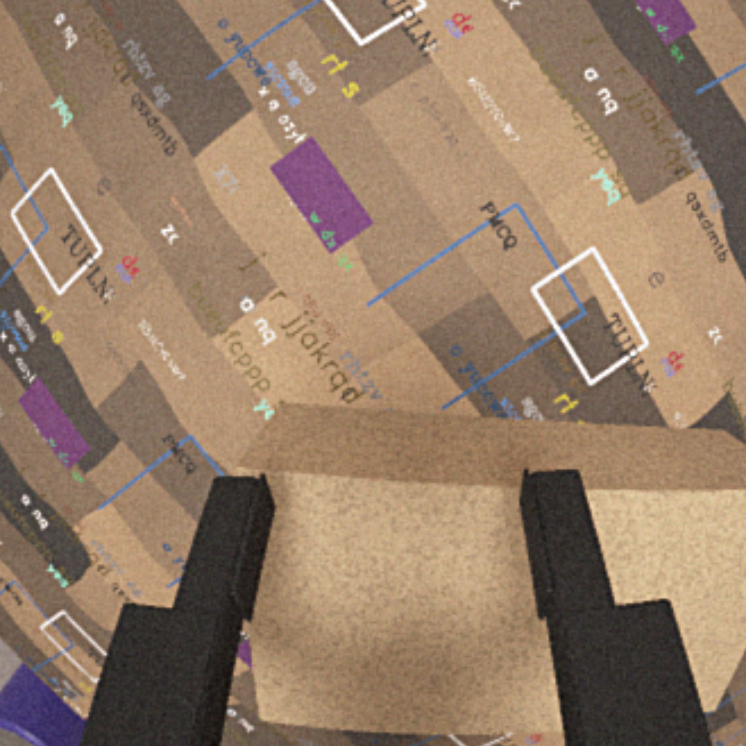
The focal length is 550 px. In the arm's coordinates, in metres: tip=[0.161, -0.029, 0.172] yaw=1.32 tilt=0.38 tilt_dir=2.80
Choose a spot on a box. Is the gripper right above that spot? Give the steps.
Box: at (447, 572)
Going straight down, the gripper lands at: (398, 391)
Error right in the picture ≈ 0.014 m
Error up in the picture ≈ -0.041 m
Picture right, in the arm's axes = (cos(yaw), sin(yaw)) = (cos(1.32), sin(1.32)) = (0.248, 0.969)
Picture up, in the arm's axes = (-sin(yaw), cos(yaw)) = (-0.969, 0.248)
Move = error right · picture right + error up · picture up = 0.014 · (0.248, 0.969) + (-0.041) · (-0.969, 0.248) = (0.043, 0.003) m
New position = tip + move = (0.161, -0.029) + (0.043, 0.003) = (0.204, -0.026) m
Distance to move = √(0.043² + 0.003²) = 0.043 m
Lined up (within 0.02 m)? 0.043 ≥ 0.02, so no
